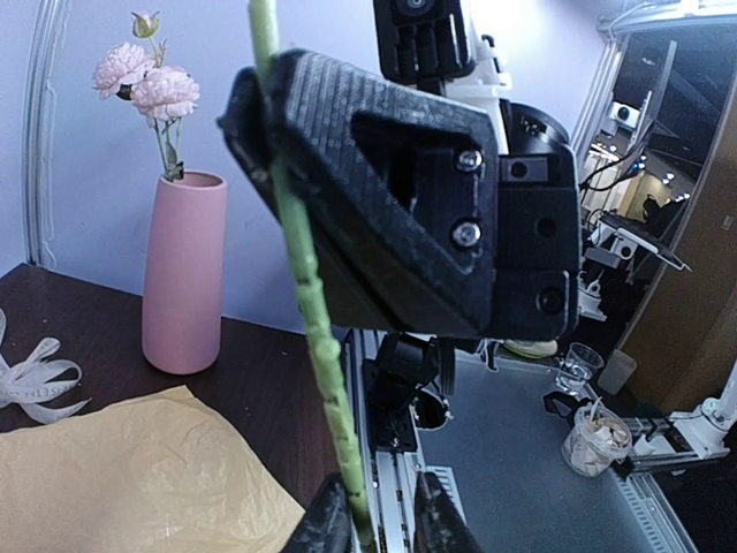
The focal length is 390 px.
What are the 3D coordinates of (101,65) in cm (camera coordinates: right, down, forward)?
(-28.7, -23.1, 28.4)

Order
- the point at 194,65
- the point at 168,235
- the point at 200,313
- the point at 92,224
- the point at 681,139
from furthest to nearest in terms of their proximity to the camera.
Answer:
the point at 681,139, the point at 92,224, the point at 194,65, the point at 200,313, the point at 168,235

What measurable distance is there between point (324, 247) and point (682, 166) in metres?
3.920

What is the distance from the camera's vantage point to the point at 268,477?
0.378 metres

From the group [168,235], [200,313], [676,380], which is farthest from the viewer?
[676,380]

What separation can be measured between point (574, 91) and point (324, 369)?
28.72 inches

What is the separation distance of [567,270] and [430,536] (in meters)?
0.078

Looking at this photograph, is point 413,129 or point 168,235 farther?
point 168,235

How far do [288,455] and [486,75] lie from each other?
1.501 feet

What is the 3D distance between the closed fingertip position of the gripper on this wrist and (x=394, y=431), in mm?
459

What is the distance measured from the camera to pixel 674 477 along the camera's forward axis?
1.852 ft

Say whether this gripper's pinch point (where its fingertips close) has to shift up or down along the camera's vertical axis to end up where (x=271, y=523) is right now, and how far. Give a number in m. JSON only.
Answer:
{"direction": "down", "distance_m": 0.195}

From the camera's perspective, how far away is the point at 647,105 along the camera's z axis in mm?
503

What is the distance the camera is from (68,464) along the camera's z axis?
299 mm

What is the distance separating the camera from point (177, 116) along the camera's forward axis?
343 mm

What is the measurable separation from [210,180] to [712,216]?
3.054 meters

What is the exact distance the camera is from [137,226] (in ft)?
2.078

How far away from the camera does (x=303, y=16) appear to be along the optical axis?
0.503 metres

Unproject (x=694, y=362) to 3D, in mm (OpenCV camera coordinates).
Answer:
(2026, 476, 1885)

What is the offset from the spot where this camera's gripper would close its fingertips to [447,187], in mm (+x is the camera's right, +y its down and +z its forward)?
(17, -79, 4)

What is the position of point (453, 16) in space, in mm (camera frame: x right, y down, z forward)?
(26, -96, 113)

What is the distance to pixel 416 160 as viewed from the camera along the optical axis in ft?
0.327

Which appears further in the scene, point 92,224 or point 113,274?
point 113,274

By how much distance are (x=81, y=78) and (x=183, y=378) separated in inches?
22.51

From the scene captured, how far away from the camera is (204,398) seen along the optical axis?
482 millimetres

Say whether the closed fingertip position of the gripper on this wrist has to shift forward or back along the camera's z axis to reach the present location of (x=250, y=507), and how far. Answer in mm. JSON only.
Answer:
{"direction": "forward", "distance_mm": 258}

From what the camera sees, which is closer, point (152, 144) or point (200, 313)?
point (200, 313)
